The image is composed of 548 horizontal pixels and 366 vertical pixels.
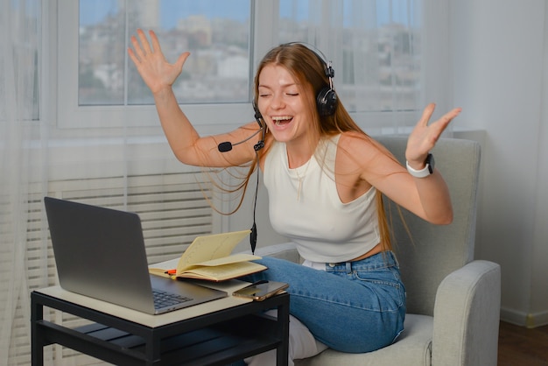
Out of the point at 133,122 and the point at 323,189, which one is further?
the point at 133,122

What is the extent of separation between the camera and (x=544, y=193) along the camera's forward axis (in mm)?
3152

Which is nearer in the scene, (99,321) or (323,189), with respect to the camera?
(99,321)

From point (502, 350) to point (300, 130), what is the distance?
1471 mm

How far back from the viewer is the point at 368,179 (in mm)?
1902

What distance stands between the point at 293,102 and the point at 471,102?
1589 millimetres

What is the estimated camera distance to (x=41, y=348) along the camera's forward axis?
1.62 meters

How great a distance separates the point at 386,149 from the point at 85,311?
894mm

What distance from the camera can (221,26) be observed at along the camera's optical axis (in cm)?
273

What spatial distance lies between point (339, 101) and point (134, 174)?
71cm

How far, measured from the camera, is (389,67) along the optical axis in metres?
3.00

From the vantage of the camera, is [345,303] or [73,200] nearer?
[345,303]

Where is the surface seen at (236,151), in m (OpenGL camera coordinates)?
(-0.10, 0.08, -2.18)

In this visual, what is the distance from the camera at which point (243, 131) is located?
219 centimetres

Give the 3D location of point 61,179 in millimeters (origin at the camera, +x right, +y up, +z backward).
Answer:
(-575, 8, -2297)

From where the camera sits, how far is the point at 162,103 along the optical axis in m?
2.10

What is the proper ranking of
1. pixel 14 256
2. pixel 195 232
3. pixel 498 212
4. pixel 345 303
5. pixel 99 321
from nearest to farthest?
pixel 99 321
pixel 345 303
pixel 14 256
pixel 195 232
pixel 498 212

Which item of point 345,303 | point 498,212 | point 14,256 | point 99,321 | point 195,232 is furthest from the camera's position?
point 498,212

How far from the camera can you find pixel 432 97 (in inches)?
121

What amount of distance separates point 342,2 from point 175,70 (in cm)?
91

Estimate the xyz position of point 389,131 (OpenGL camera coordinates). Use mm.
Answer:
(411, 182, -3006)

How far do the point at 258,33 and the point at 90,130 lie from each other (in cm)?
68

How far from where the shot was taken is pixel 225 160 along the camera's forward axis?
219cm
